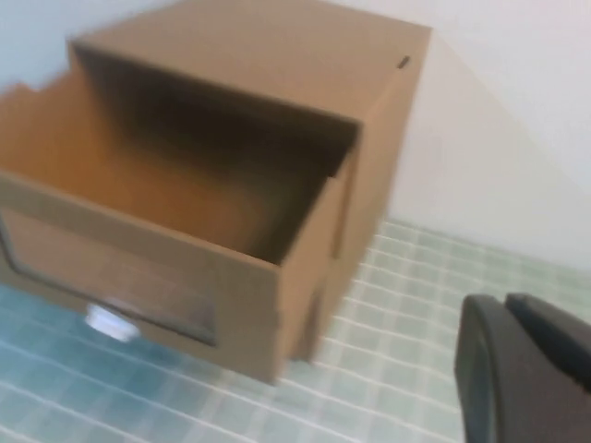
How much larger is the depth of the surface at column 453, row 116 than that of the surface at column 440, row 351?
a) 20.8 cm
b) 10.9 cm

b

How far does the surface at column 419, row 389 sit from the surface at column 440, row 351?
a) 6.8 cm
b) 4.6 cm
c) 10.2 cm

a

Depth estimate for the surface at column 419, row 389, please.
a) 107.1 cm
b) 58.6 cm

b

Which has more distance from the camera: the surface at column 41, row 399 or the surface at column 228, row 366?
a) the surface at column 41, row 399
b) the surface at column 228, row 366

a

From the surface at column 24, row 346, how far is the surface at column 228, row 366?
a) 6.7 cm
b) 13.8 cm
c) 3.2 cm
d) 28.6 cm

d

